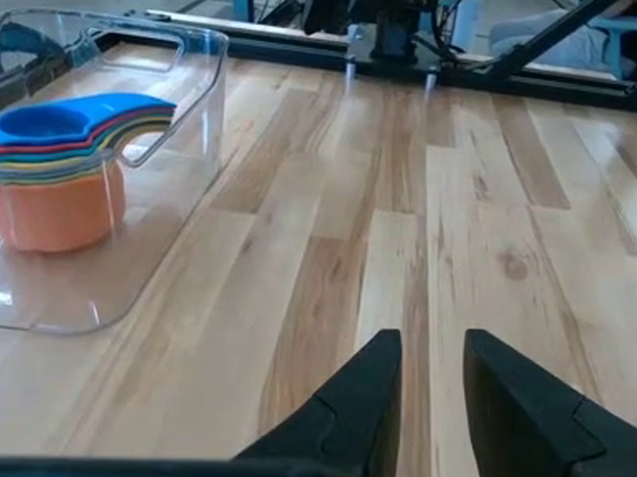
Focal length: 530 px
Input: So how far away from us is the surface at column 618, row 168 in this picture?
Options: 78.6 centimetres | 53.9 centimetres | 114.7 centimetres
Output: 53.9 centimetres
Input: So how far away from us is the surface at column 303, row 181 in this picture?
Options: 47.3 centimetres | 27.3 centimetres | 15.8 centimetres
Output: 47.3 centimetres
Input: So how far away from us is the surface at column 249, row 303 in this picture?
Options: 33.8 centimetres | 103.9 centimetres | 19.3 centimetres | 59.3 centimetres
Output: 33.8 centimetres
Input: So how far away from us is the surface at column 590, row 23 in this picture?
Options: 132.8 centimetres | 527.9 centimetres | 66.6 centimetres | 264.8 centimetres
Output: 66.6 centimetres
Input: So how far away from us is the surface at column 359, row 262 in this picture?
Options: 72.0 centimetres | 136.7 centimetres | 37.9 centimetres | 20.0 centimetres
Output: 37.9 centimetres
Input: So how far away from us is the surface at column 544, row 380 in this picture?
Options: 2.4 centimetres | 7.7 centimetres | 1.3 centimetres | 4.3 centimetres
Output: 7.7 centimetres
